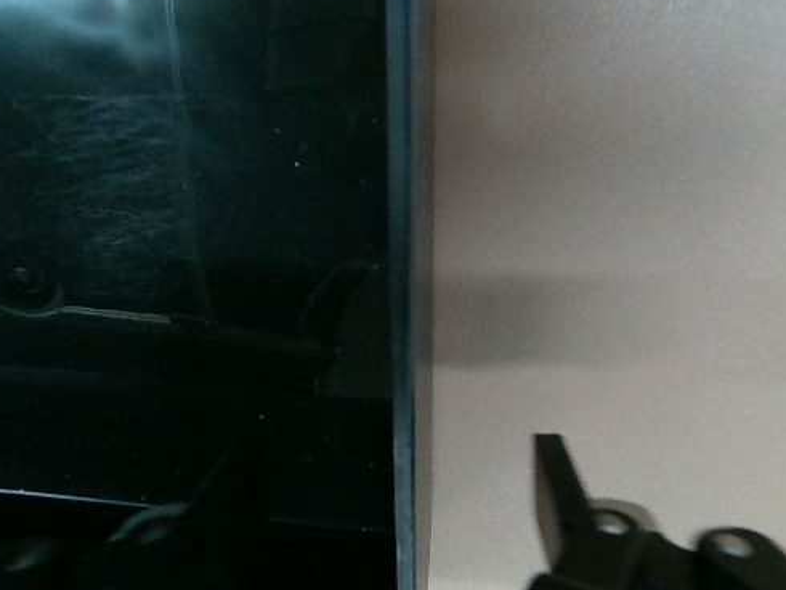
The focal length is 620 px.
What is the two-direction offset between the gripper axis and the shallow black plastic box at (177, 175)?
Options: left by 3 inches, up by 3 inches | right by 3 inches, up by 3 inches | right by 3 inches, down by 3 inches | left by 3 inches, down by 3 inches
Answer: left by 3 inches, up by 3 inches
Tell me whether the jaws would still fall short of the shallow black plastic box once pushed 0.9 inches along their axis.
Options: Yes | No
Answer: Yes
